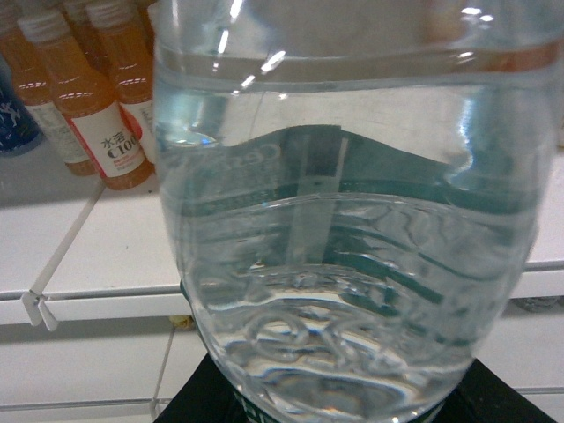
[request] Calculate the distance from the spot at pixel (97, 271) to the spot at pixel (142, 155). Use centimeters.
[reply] Estimated: 15.9cm.
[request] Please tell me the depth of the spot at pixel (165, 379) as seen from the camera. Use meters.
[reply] 0.565m or so.
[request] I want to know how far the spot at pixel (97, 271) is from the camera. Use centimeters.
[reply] 35.8cm or so.
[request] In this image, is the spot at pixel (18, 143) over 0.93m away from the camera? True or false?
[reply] False
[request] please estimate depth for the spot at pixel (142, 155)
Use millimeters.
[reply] I'd say 441mm.
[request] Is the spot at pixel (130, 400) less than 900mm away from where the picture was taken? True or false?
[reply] True
